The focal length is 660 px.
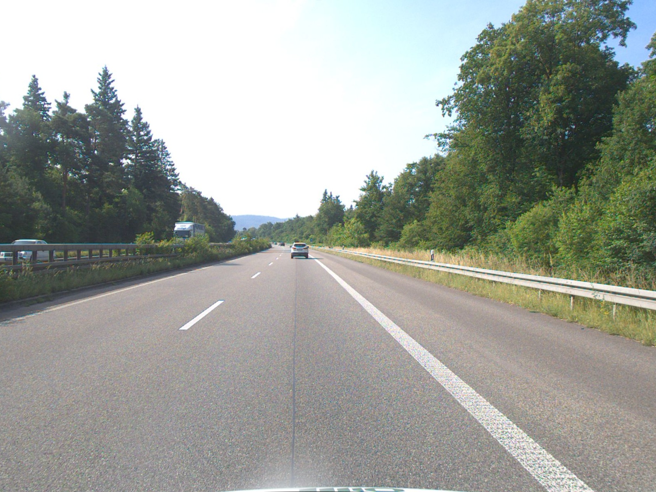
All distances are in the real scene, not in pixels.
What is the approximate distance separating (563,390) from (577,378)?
27.9 inches

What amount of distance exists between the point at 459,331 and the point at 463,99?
52.9 metres

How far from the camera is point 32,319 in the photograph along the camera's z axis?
1284 centimetres

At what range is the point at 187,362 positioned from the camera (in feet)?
27.5

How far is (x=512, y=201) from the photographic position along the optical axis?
59.8 m

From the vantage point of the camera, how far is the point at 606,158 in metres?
47.5

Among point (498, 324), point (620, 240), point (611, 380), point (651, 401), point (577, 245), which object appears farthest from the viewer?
point (577, 245)

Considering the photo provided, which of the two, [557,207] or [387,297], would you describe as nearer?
[387,297]

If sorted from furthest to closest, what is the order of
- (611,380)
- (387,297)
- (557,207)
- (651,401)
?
(557,207) → (387,297) → (611,380) → (651,401)

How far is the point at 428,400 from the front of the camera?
6.46 m

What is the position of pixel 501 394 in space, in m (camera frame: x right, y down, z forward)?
(1.76, 1.44, 6.78)

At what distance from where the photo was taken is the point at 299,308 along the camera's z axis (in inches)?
603

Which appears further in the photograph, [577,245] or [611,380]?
[577,245]

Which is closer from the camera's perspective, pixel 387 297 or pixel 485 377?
pixel 485 377

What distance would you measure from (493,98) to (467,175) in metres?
7.52

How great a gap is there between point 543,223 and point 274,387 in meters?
44.3

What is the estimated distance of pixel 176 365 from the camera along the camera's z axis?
8106 mm

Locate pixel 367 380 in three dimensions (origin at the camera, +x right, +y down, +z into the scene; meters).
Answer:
(0.45, 1.45, 7.49)

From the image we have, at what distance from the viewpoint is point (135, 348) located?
9.42 meters

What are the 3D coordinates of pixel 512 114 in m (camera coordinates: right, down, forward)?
(18.04, -12.29, 64.98)

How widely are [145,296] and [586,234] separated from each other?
2946 centimetres

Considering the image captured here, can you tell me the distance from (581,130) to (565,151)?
2814 millimetres

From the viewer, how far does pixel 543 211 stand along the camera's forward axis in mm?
47685
